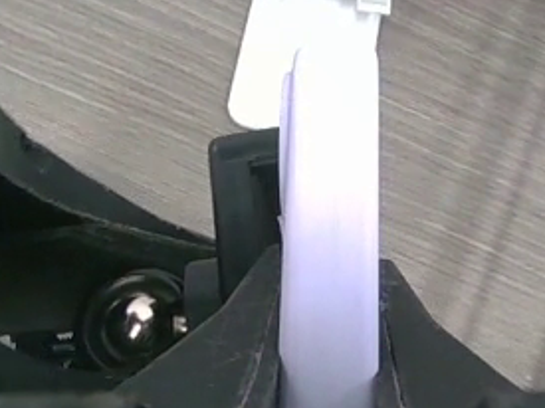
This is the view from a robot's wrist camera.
Depth estimate for the spot at pixel (106, 353), please. Give it in cm.
17.2 cm
How much is the distance from the spot at pixel (141, 323) to the spot at pixel (0, 204) (cm)?
4.1 cm
For this photo, is the spot at pixel (244, 252) or the spot at pixel (316, 199) closer to the camera?
the spot at pixel (316, 199)
